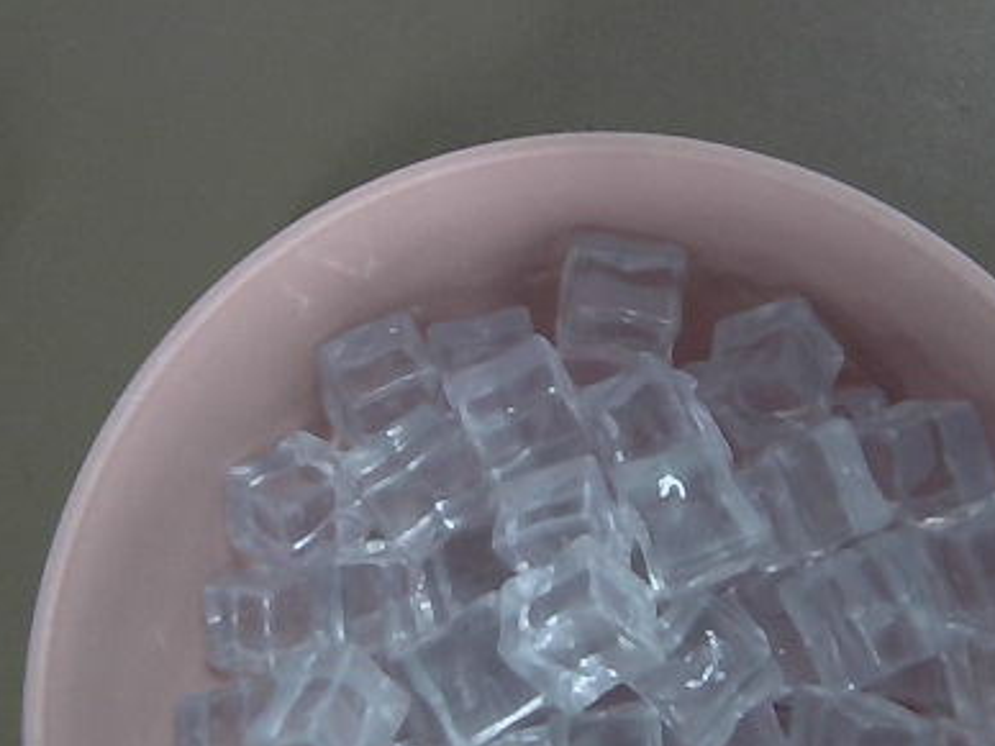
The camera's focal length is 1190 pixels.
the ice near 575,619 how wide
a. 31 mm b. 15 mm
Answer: a.
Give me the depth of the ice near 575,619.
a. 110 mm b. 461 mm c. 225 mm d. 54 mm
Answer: c.
